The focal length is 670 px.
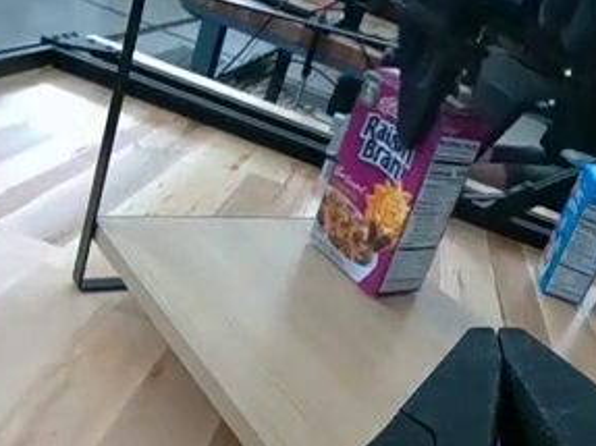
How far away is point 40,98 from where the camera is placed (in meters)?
0.692

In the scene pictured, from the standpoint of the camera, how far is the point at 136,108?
0.753m

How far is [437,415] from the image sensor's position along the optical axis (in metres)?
0.071

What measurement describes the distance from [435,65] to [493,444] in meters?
0.317

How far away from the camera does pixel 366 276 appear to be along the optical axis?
431 millimetres

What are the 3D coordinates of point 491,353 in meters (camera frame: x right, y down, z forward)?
(0.026, 0.018, 0.089)

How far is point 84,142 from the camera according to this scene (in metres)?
0.630

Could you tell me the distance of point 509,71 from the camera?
15.28 inches

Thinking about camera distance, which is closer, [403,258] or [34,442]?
[34,442]

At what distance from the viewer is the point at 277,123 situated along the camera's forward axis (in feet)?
2.658

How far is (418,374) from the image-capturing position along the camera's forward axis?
35.7 centimetres

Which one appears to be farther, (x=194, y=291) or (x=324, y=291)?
(x=324, y=291)

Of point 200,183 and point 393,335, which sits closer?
point 393,335

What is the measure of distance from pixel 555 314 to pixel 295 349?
34.6 centimetres

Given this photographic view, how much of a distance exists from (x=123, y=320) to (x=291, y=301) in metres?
0.097

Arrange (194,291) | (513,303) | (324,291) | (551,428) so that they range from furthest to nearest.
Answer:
(513,303) > (324,291) > (194,291) > (551,428)

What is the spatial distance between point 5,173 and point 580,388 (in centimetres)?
52.0

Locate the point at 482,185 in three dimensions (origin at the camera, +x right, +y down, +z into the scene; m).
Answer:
(0.220, -0.045, 0.780)

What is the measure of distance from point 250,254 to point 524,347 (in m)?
0.341

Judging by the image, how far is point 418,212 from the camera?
1.333 ft

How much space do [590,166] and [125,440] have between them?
481 millimetres

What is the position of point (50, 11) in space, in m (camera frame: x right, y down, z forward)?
(-1.404, -1.238, 4.351)

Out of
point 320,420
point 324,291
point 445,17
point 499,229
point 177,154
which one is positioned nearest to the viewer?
point 320,420
